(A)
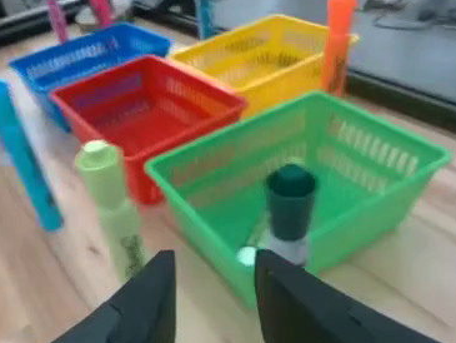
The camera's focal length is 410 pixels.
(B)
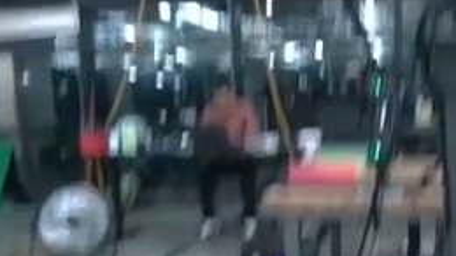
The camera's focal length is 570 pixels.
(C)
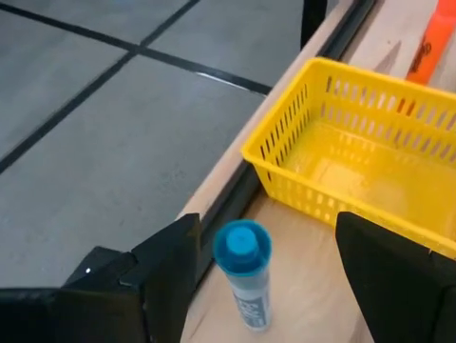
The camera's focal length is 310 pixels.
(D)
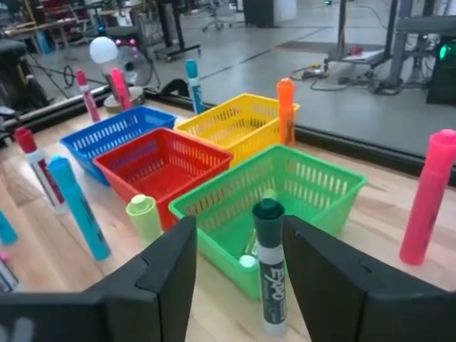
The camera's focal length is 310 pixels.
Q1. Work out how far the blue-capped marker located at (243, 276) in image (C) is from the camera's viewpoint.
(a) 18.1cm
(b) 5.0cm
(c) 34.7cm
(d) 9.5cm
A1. d

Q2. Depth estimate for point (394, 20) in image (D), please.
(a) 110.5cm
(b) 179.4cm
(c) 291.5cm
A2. c

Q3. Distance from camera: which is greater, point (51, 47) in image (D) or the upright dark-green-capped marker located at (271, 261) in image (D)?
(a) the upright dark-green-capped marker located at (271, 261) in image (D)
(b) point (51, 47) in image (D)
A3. b

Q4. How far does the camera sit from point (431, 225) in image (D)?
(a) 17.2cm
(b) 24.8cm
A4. b

